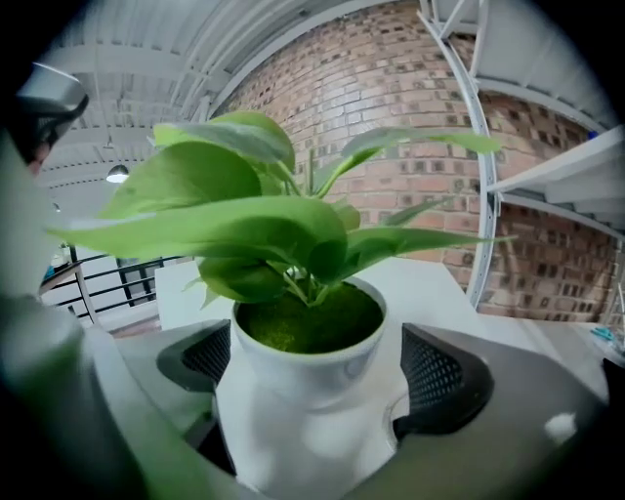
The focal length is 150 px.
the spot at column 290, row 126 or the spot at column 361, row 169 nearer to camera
spot at column 361, row 169
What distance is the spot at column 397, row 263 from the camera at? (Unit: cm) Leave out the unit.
44.7
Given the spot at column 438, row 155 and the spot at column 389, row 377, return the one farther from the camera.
spot at column 438, row 155
